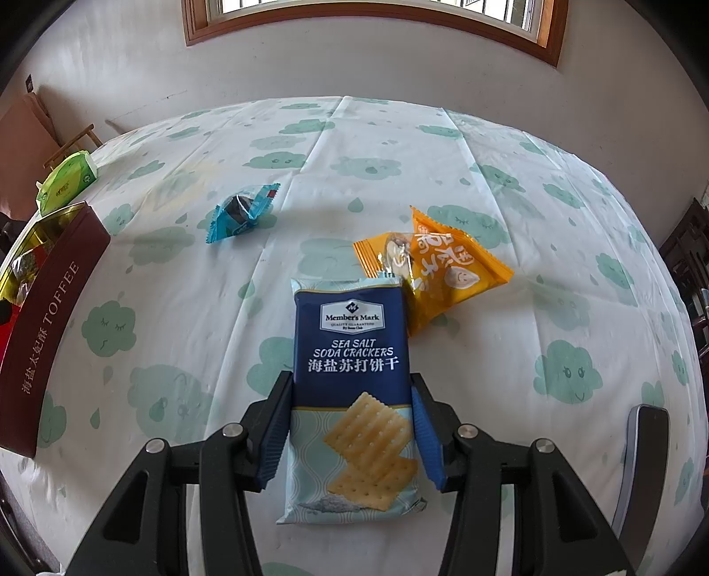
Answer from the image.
blue wrapped sweet in view - Yes.
point (427, 301) depth estimate - 0.132 meters.
navy soda-cracker packet visible - Yes.
camera-to-orange packet distance - 0.130 meters.
cloud-print tablecloth in frame - Yes.
point (275, 222) distance to camera - 0.186 meters.
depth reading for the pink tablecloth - Can't see any pink tablecloth.
